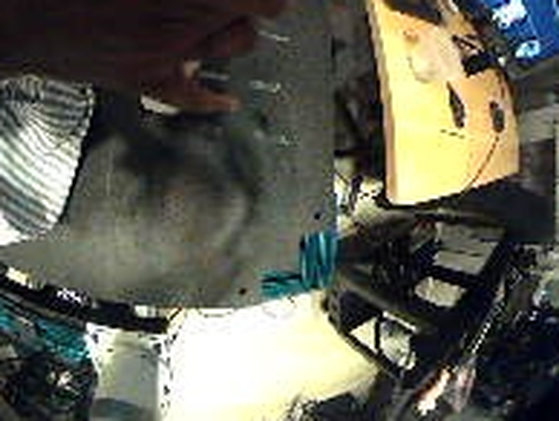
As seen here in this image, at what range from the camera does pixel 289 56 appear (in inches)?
9.38

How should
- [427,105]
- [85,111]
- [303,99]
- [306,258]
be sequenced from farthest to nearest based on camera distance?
[427,105], [306,258], [303,99], [85,111]

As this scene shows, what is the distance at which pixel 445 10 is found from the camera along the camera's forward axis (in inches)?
17.08

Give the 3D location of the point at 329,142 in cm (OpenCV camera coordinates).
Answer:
(7.0, -8.8, 28.3)

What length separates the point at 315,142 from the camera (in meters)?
0.28

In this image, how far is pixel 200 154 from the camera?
0.23 meters

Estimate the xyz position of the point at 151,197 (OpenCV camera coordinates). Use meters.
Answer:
(-0.136, -0.005, 0.215)

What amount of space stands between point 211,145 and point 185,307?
0.20 m

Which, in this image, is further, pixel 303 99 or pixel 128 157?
pixel 303 99

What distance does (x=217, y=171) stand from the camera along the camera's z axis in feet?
0.77

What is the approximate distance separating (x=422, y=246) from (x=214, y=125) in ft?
5.02

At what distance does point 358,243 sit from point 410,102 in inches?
40.93

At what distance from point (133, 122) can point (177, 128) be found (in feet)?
0.16

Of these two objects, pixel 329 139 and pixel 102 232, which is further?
pixel 329 139

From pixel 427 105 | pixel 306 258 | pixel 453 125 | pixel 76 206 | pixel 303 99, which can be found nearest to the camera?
pixel 76 206

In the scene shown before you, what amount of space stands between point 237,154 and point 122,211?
0.477ft

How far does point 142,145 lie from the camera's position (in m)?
0.20

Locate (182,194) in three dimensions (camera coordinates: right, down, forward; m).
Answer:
(-0.104, -0.012, 0.227)

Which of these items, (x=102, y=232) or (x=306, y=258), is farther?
(x=306, y=258)

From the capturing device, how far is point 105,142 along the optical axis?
0.601 feet

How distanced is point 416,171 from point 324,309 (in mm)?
1230

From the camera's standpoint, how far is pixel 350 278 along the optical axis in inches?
38.07

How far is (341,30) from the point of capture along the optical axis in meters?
0.83
